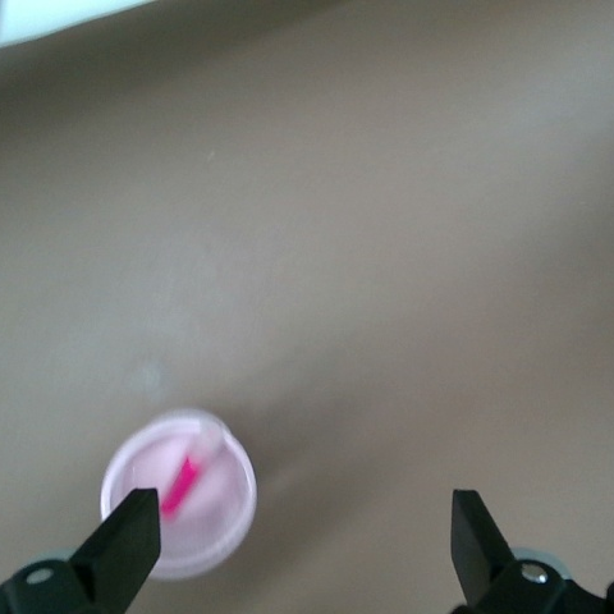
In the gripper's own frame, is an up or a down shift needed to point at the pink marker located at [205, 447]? Down
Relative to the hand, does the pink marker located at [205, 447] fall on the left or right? Left
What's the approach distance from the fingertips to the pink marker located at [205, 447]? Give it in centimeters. About 19.2 centimeters
